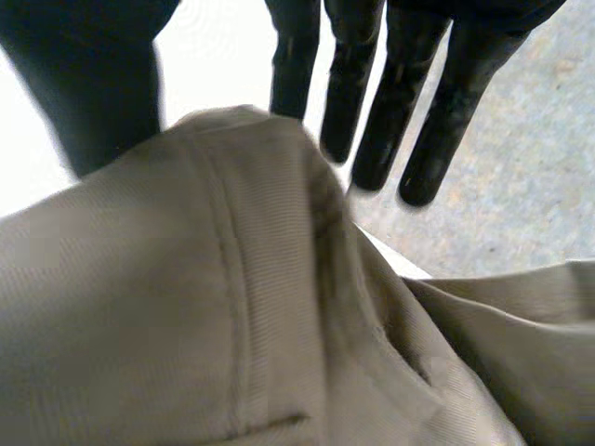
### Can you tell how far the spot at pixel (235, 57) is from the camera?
61.4 centimeters or so.

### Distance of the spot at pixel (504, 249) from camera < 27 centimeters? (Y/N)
N.

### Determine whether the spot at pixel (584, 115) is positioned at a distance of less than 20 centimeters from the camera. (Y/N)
N.

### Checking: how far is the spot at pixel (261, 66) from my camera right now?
Its depth is about 65.3 centimeters.

